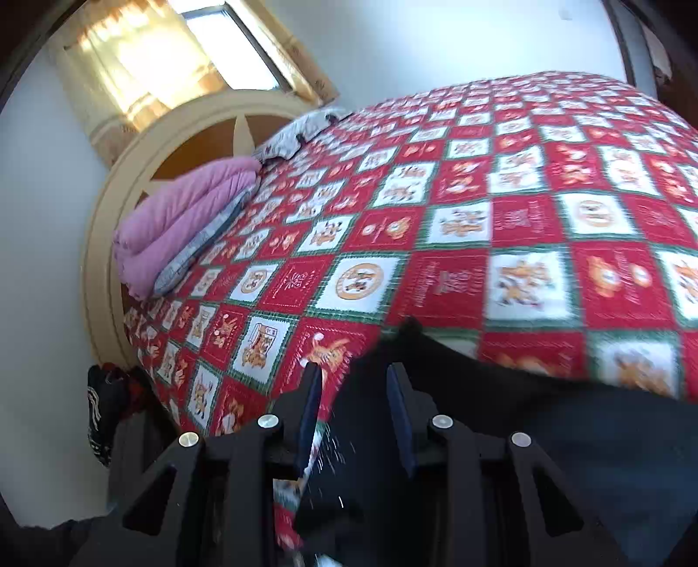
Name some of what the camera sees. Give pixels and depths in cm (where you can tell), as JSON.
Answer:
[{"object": "headboard", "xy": [130, 175]}, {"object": "pink quilt", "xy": [183, 222], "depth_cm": 63.8}, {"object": "black pants", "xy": [545, 435]}]

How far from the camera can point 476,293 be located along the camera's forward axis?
0.718ft

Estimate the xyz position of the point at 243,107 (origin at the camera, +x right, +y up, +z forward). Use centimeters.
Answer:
(-58.5, 103.8, 107.8)

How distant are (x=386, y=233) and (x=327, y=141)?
30.63 inches

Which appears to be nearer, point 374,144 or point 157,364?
point 157,364

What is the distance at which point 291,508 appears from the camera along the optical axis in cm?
18.0

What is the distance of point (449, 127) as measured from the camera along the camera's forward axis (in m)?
0.501

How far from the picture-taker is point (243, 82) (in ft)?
3.885

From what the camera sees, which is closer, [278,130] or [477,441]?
[477,441]

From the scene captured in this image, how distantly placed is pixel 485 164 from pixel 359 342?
0.346 metres

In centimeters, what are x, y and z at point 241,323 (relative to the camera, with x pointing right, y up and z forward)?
(-15.4, -3.2, 35.1)

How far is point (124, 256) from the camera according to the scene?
1.804 feet

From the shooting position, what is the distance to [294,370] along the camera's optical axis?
25.6 centimetres

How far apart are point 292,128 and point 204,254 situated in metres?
0.750

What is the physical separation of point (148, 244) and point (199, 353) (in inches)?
17.60

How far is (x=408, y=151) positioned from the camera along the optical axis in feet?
1.569

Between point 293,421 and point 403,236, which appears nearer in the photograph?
point 293,421

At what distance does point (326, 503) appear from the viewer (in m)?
0.142
